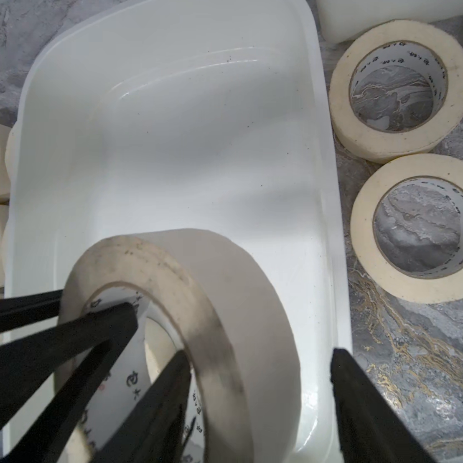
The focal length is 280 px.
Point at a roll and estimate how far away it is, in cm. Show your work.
Pixel: (403, 46)
Endpoints: (383, 24), (416, 153)
Apparent size = √((416 − 383)² + (153 − 24)²) = 133 px
Real size ≈ 11.9 cm
Depth = focal length × real size / apparent size = 280 × 11.9 / 133 = 25.1 cm
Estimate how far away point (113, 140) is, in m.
0.377
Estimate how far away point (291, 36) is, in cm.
26.9
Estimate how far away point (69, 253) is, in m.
0.340
